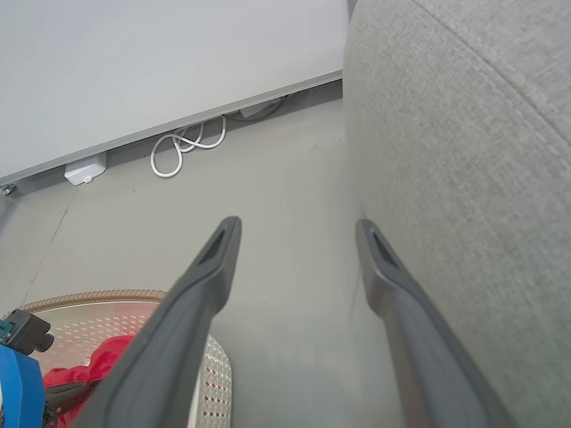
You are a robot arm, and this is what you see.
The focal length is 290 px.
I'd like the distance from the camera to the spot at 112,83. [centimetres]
57.6 centimetres
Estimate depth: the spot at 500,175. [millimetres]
102 millimetres
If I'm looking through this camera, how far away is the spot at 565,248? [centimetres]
8.0 centimetres
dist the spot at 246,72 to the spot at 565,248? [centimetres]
61.4 centimetres
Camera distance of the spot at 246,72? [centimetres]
59.2 centimetres
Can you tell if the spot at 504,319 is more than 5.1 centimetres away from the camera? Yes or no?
Yes
